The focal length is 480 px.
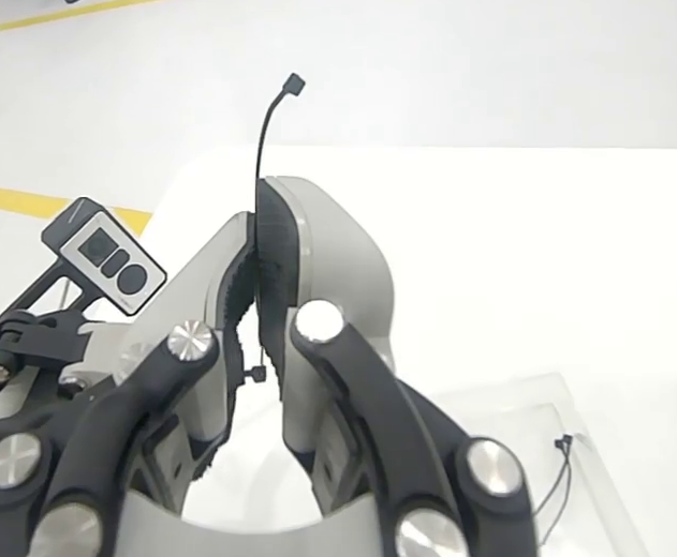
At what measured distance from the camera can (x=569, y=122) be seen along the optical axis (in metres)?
1.319

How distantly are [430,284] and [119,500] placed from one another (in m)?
0.341

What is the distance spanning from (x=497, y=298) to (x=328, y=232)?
294 mm

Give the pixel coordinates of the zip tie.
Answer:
(294, 86)

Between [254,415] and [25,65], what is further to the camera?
[25,65]

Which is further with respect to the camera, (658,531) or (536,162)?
(536,162)

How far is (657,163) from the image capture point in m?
0.396

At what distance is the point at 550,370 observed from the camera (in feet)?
1.118

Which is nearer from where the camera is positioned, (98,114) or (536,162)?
(536,162)

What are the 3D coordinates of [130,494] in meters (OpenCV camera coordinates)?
(-0.029, 0.029, 0.067)

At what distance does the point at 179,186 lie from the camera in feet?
1.738

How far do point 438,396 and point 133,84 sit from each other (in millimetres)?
2224

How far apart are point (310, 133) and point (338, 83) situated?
0.246 meters

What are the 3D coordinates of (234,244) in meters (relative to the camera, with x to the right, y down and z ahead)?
(-0.024, -0.008, 0.107)

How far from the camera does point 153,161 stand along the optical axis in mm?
1699

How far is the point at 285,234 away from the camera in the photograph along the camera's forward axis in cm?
10.4

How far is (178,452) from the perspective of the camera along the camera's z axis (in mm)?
84

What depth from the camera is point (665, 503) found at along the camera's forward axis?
0.977 feet
